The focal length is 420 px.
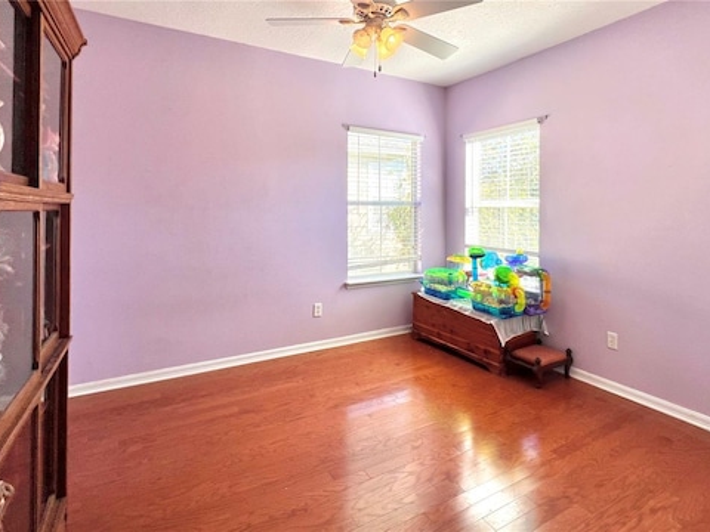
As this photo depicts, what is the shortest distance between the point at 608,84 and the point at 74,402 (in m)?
4.17

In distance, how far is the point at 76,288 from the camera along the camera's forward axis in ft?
9.72

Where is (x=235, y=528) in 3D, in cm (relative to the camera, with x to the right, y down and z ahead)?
(-46, 103, 169)

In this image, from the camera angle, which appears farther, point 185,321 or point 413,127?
point 413,127

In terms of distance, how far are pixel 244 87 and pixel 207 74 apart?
0.91 ft

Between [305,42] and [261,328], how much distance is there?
2321 mm

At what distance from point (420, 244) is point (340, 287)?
3.31 ft

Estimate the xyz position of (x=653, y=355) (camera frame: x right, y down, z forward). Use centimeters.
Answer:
(195, 59, 265)

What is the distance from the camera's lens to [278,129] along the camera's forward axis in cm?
357

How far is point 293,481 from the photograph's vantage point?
1974 mm

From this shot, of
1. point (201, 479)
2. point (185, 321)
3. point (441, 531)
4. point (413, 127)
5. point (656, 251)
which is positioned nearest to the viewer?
point (441, 531)

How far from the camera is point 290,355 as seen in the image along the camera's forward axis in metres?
3.74

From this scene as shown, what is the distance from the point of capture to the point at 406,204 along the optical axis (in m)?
4.29

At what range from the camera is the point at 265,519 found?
1.73 metres

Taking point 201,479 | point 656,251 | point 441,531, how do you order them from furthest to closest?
point 656,251 → point 201,479 → point 441,531

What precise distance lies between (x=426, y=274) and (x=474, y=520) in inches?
102

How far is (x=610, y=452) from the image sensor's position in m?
2.10

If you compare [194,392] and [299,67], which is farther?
[299,67]

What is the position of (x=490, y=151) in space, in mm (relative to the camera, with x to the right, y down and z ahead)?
(1287, -1087, 3928)

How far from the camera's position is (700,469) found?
1.95 m

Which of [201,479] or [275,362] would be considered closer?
[201,479]

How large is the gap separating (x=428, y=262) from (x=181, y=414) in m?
2.71

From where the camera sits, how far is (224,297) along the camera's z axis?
3479 millimetres
